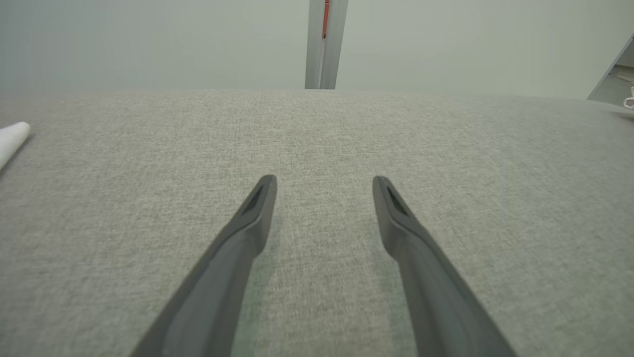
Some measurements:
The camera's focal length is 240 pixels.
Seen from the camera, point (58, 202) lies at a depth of 11.1 cm.
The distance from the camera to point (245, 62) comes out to 51.6 cm.
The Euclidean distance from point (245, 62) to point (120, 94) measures 33.6 cm.
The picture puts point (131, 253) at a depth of 9.5 cm.
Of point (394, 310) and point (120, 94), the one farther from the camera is point (120, 94).
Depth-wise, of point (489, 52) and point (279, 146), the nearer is point (279, 146).
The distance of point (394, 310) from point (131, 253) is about 10.6 cm.
